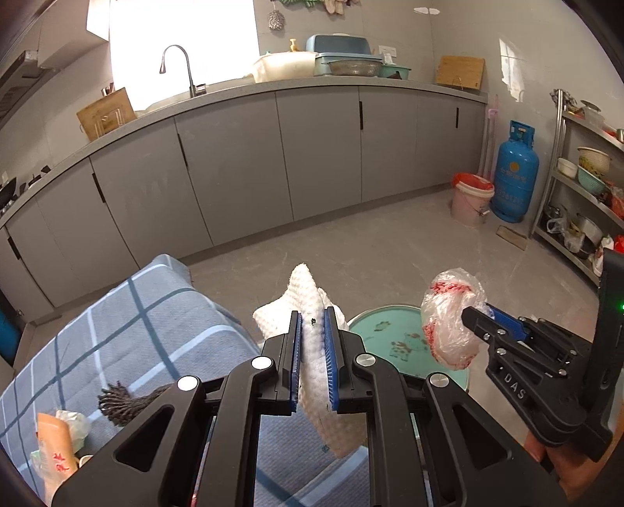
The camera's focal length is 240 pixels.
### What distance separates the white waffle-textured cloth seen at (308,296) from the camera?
Close to 133 millimetres.

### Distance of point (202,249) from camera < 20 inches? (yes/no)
No.

